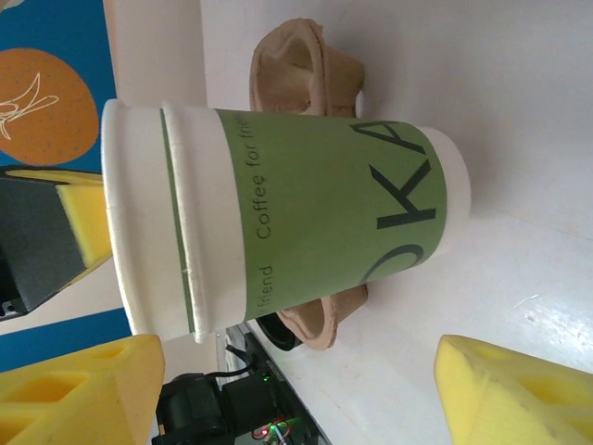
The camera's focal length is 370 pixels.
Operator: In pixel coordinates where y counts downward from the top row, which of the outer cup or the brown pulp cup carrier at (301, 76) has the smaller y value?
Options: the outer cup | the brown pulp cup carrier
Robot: the brown pulp cup carrier
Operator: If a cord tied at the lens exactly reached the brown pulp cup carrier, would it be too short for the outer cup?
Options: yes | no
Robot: no
